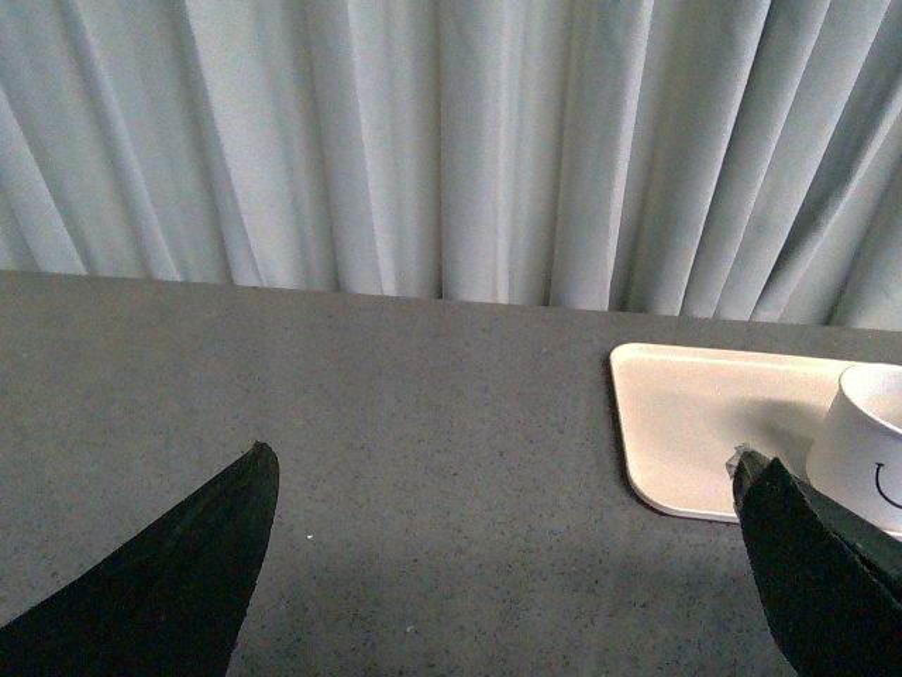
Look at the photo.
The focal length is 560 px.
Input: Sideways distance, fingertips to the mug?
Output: 268 mm to the right
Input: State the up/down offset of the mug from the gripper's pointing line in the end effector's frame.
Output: 191 mm down
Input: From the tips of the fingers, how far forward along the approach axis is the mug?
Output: 212 mm
